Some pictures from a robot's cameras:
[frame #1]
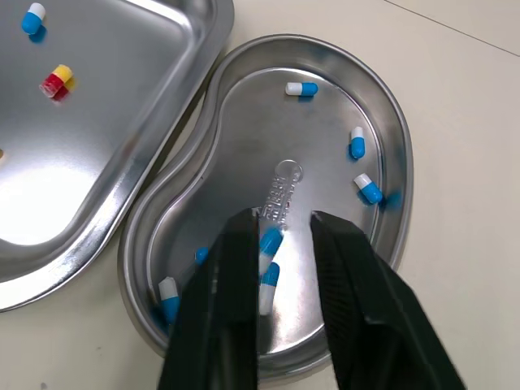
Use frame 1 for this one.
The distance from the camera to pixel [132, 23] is 20cm.
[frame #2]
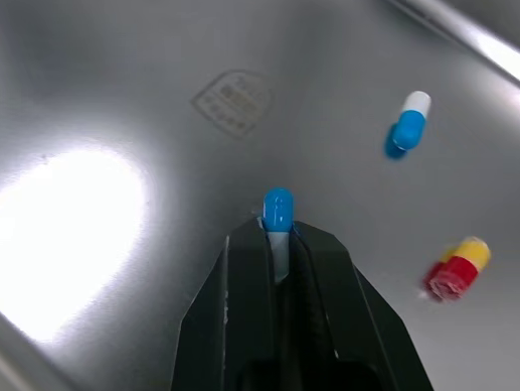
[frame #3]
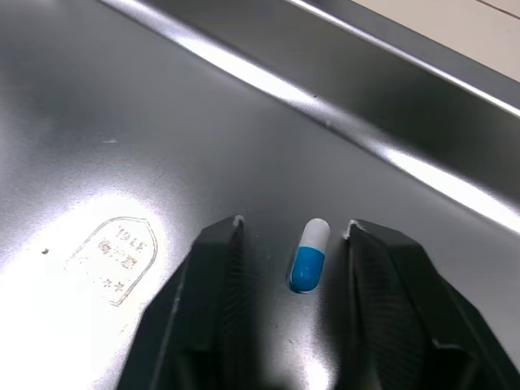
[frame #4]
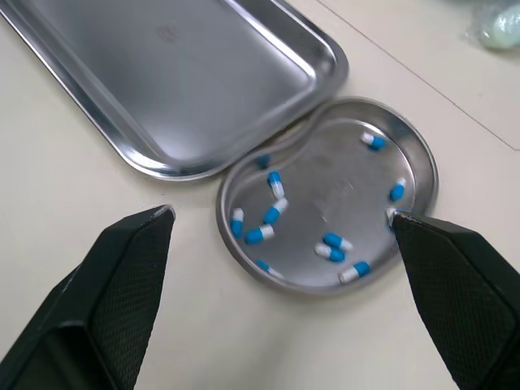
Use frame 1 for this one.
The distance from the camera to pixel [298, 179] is 18cm.
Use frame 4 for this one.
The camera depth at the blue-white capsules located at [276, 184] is 23cm.
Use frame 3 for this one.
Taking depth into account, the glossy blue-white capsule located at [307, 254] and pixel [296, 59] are 6cm apart.
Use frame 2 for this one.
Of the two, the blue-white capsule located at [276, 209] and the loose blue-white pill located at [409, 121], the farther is the loose blue-white pill.
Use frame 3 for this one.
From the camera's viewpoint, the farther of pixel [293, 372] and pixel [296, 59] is pixel [296, 59].
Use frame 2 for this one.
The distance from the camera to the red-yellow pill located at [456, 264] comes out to 11cm.
